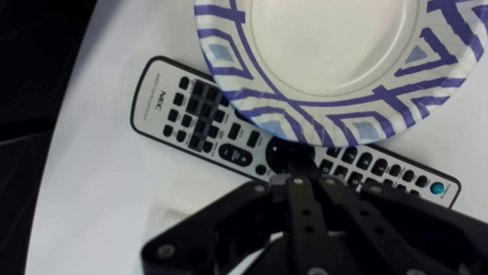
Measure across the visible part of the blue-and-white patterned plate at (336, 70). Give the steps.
Real span ≈ 13.0 cm
Edge pixels: (212, 73), (468, 73)
Span in the image = 468 - 212 = 256 px
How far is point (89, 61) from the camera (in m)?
0.19
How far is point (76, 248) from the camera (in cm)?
21.9
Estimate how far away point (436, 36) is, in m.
0.15
